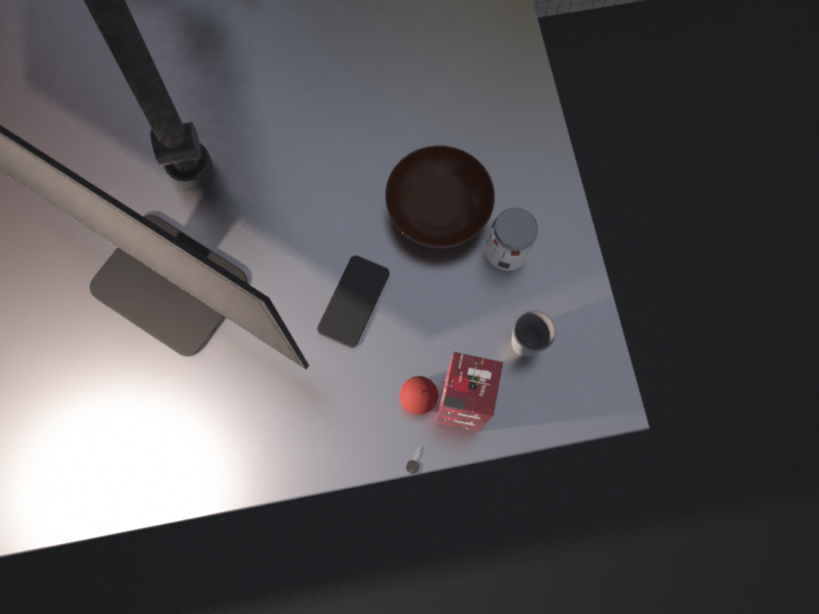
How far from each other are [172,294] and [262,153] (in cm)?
29.2

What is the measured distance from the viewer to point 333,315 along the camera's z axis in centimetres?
124.8

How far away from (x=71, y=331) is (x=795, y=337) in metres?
1.737

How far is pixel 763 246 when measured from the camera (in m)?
2.070

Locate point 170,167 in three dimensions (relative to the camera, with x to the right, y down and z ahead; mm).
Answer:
(-402, -234, 1285)

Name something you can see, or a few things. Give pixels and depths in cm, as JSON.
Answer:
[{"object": "jar", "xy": [511, 239], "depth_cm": 118.1}, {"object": "monitor", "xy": [158, 251], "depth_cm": 91.7}]

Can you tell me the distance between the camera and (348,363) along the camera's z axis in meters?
1.236

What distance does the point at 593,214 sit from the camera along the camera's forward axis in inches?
82.21

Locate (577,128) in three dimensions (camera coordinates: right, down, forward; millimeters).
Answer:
(473, -504, 2157)

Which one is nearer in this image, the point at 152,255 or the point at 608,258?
the point at 152,255

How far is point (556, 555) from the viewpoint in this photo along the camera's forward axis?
185.1 centimetres

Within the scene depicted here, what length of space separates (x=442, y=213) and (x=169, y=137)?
1.496 feet

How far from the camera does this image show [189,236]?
50.80 inches

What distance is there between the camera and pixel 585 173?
2.120 metres

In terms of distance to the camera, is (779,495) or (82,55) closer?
(82,55)

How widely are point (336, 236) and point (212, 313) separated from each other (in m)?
0.241

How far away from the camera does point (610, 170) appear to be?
83.62 inches
